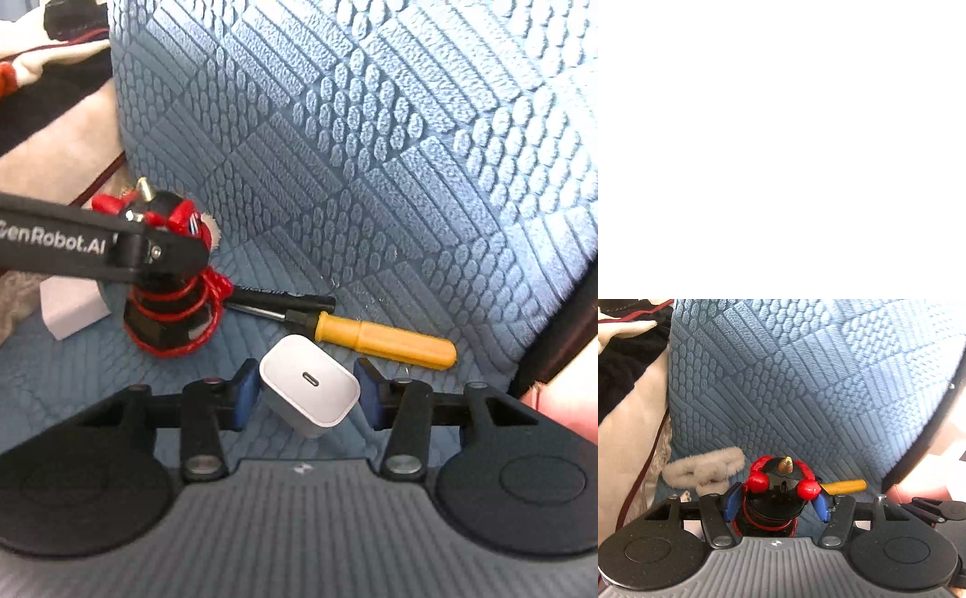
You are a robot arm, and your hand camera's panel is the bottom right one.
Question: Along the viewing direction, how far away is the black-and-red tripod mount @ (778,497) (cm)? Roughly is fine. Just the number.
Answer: 12

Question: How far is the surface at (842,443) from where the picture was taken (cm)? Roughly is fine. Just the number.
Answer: 25

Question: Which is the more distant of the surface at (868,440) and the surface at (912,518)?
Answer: surface at (868,440)

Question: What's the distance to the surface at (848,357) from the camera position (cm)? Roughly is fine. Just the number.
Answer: 17

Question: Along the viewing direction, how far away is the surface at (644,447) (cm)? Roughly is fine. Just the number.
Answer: 15

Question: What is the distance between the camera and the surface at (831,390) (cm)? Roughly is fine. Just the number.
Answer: 20

